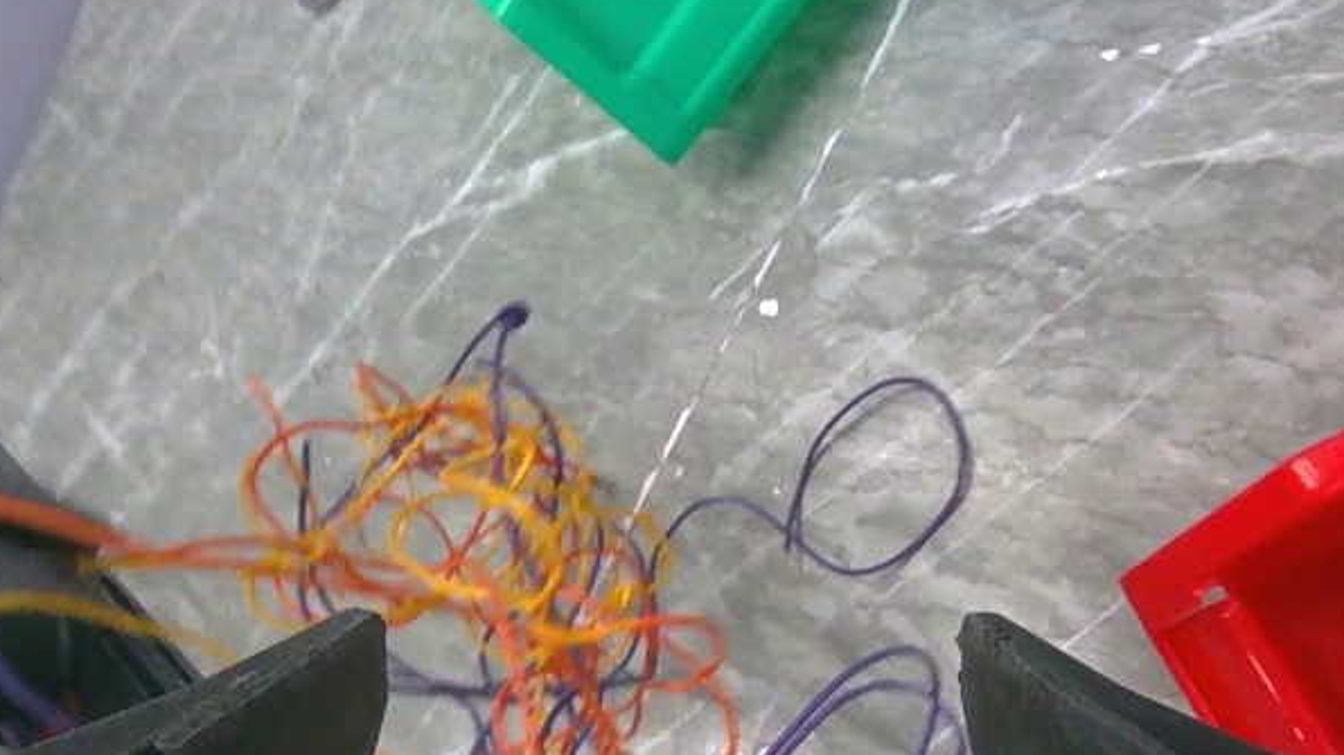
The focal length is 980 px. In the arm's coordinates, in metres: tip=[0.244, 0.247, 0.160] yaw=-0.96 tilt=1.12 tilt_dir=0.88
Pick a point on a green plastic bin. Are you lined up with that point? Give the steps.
Green plastic bin: pixel (657, 37)
Where the gripper would land if lowered vertically: (948, 656)
Error right in the picture ≈ -0.067 m
Error up in the picture ≈ 0.187 m
Picture right, in the arm's axes = (cos(yaw), sin(yaw)) = (cos(-0.96), sin(-0.96)) = (0.574, -0.819)
Picture up, in the arm's axes = (-sin(yaw), cos(yaw)) = (0.819, 0.574)
Move = error right * picture right + error up * picture up = -0.067 * (0.574, -0.819) + 0.187 * (0.819, 0.574) = (0.115, 0.162) m
Goal = tip + move = (0.244, 0.247) + (0.115, 0.162) = (0.359, 0.409) m
Distance to move = sqrt(0.115^2 + 0.162^2) = 0.199 m
Lined up (within 0.02 m)? 0.199 >= 0.02, so no
